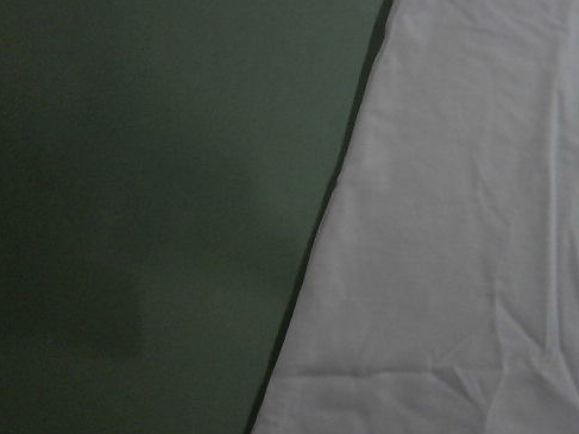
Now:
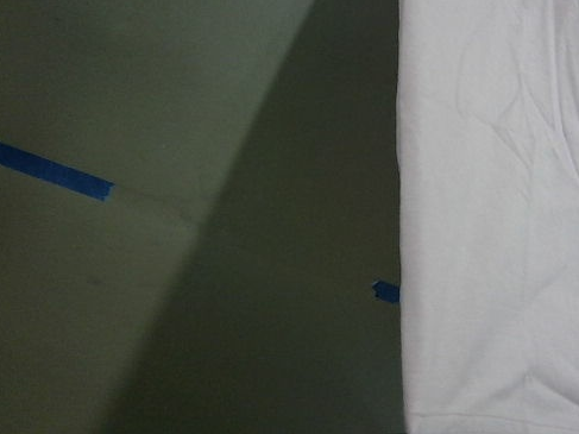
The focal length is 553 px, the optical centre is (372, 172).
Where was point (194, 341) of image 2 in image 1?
out of view
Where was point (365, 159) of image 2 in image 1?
out of view
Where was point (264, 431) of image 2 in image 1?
out of view
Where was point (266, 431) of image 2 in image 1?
out of view
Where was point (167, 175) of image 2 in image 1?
out of view
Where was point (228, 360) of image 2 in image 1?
out of view
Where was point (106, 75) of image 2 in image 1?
out of view
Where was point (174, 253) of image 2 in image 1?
out of view
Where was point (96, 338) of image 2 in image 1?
out of view
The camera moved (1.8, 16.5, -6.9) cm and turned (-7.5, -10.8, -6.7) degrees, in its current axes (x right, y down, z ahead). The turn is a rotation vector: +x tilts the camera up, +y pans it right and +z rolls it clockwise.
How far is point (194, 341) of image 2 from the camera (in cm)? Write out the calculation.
Same point in image 1: out of view, so can't triangulate
Estimated depth ≈ 29.4 cm
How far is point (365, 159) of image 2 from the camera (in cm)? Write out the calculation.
Same point in image 1: out of view, so can't triangulate
Estimated depth ≈ 30.8 cm
